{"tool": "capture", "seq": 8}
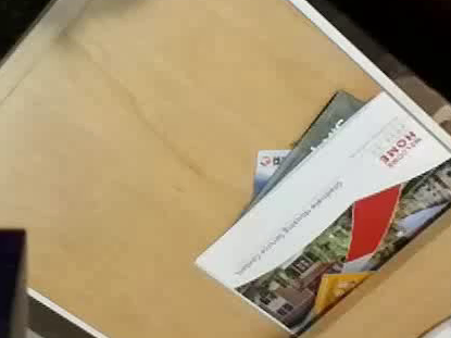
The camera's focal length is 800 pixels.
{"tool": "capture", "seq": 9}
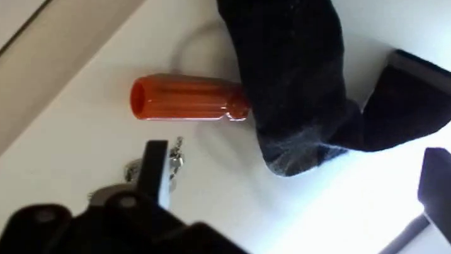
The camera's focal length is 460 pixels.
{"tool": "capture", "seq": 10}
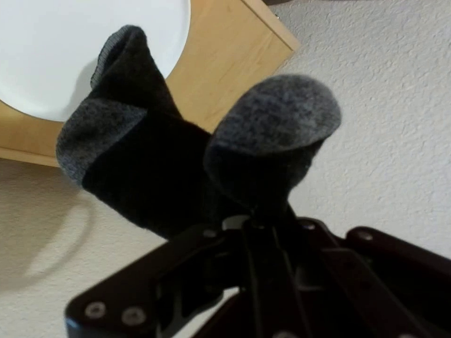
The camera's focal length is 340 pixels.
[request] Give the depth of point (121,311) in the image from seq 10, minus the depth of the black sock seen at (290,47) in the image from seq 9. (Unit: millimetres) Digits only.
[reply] -226
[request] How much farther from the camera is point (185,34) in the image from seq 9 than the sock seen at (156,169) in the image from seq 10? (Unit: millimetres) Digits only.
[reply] 143
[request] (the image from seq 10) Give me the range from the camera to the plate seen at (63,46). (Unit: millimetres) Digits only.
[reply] 402
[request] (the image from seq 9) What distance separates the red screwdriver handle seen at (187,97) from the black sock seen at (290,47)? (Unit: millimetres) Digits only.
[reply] 77
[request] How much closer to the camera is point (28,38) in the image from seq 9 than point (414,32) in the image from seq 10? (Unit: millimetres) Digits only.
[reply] 119
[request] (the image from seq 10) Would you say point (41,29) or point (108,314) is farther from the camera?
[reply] point (41,29)
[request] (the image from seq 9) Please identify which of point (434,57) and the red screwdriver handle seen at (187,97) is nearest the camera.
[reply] red screwdriver handle seen at (187,97)
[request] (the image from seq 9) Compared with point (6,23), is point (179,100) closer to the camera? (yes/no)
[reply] yes
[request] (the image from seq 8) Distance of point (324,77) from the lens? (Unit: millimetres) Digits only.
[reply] 671
